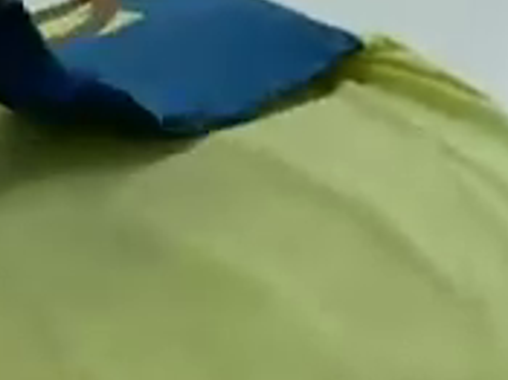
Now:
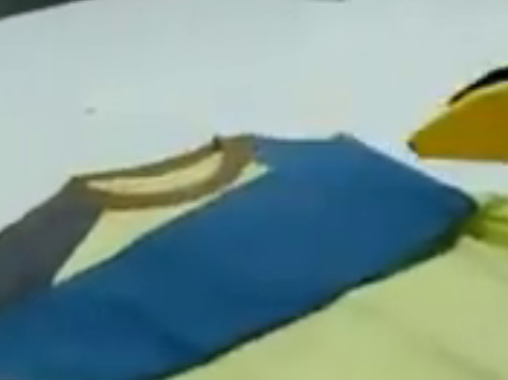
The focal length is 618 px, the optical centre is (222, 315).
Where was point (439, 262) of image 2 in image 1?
[319, 105]
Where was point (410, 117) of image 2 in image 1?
out of view
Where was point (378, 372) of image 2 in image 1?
[249, 217]
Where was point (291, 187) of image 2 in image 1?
[163, 30]
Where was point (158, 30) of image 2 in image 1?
out of view
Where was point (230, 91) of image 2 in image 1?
out of view
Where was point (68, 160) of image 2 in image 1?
out of view
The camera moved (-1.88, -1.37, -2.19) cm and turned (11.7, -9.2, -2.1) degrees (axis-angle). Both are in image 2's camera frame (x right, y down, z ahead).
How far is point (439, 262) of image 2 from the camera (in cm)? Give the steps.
Match in image 1: (319, 105)
Lens distortion: too large to triangulate
Estimated depth: about 34.4 cm
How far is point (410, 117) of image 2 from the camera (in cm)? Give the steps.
Match in image 1: out of view, so can't triangulate
Estimated depth: about 52.8 cm
